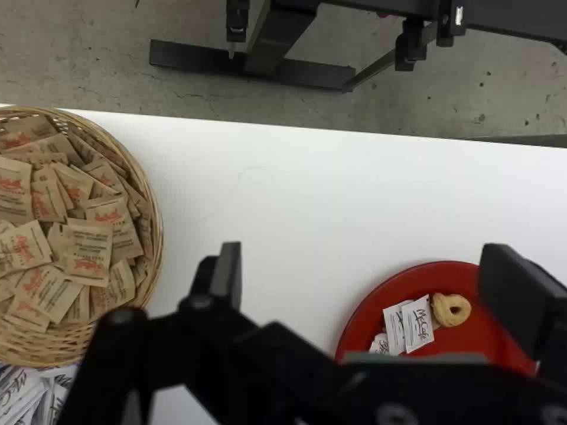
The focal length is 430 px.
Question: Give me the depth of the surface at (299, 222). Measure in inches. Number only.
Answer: 18.5

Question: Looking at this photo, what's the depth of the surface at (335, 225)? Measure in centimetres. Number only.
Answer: 47.8

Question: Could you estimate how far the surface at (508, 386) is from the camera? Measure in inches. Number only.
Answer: 3.6

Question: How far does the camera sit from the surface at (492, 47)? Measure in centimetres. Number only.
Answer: 140.1

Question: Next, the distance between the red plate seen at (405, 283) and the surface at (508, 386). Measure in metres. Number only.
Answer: 0.400

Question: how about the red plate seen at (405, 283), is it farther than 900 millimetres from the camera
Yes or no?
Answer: No.

